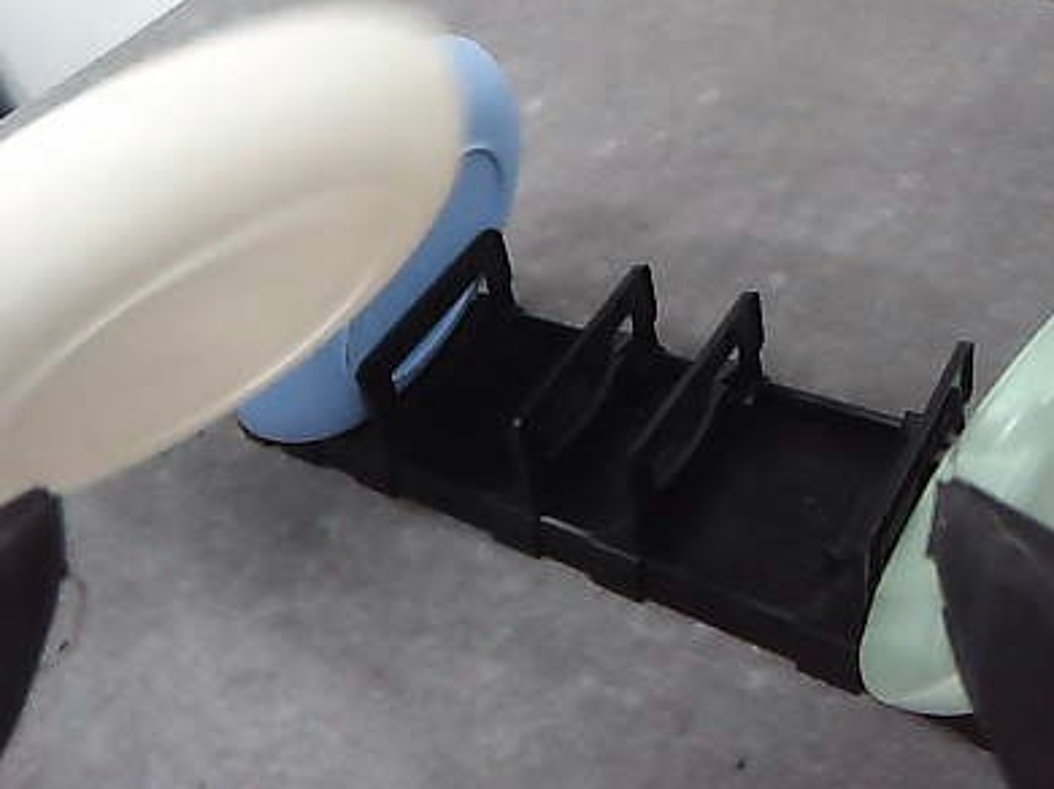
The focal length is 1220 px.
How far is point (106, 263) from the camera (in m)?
0.311
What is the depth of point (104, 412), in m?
0.338
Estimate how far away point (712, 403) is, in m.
0.526
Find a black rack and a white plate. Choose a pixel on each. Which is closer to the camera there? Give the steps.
Black rack: pixel (736, 498), depth ≈ 51.1 cm
White plate: pixel (166, 236), depth ≈ 31.6 cm
Comparison: 31.6 < 51.1
Answer: white plate
